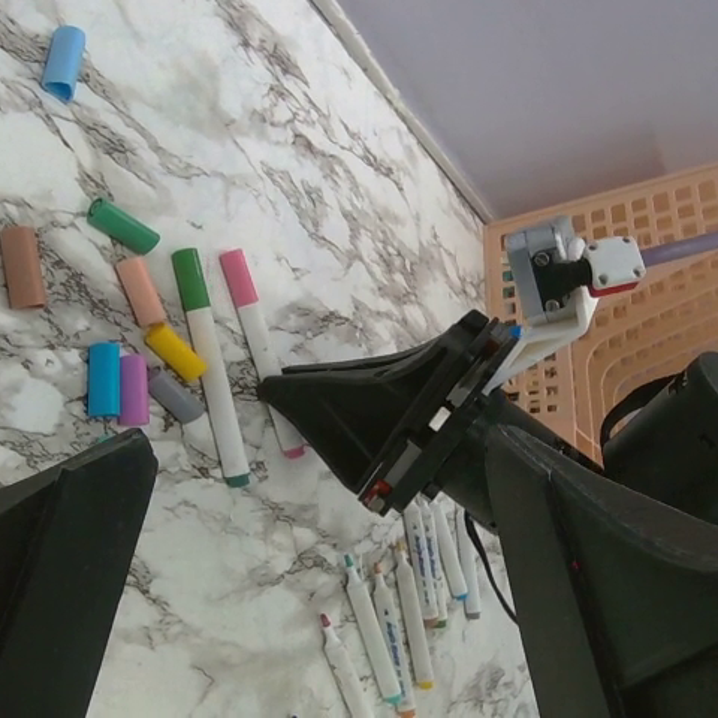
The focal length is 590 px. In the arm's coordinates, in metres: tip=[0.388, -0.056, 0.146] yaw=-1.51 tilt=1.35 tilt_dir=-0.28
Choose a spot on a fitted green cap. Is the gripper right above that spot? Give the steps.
Fitted green cap: at (189, 277)
Going straight down, the gripper lands at: (36, 474)
Gap right in the picture ≈ 0.056 m
Gap up in the picture ≈ 0.101 m
Picture right, in the arm's axes = (cos(yaw), sin(yaw)) = (cos(-1.51), sin(-1.51)) = (0.061, -0.998)
Picture up, in the arm's axes = (-sin(yaw), cos(yaw)) = (0.998, 0.061)
Move = gap right × picture right + gap up × picture up = 0.056 × (0.061, -0.998) + 0.101 × (0.998, 0.061) = (0.104, -0.050) m
New position = tip + move = (0.388, -0.056) + (0.104, -0.050) = (0.492, -0.106) m
Distance to move = √(0.104² + (-0.050)²) = 0.115 m
Lined up (within 0.02 m)? 0.115 ≥ 0.02, so no
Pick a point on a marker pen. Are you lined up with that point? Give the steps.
Marker pen: at (373, 636)
Going straight down, the gripper lands at: (36, 474)
Gap right in the picture ≈ 0.232 m
Gap up in the picture ≈ -0.083 m
Picture right, in the arm's axes = (cos(yaw), sin(yaw)) = (cos(-1.51), sin(-1.51)) = (0.061, -0.998)
Picture up, in the arm's axes = (-sin(yaw), cos(yaw)) = (0.998, 0.061)
Move = gap right × picture right + gap up × picture up = 0.232 × (0.061, -0.998) + (-0.083) × (0.998, 0.061) = (-0.069, -0.237) m
New position = tip + move = (0.388, -0.056) + (-0.069, -0.237) = (0.319, -0.293) m
Distance to move = √((-0.069)² + (-0.237)²) = 0.247 m
Lined up (within 0.02 m)? 0.247 ≥ 0.02, so no
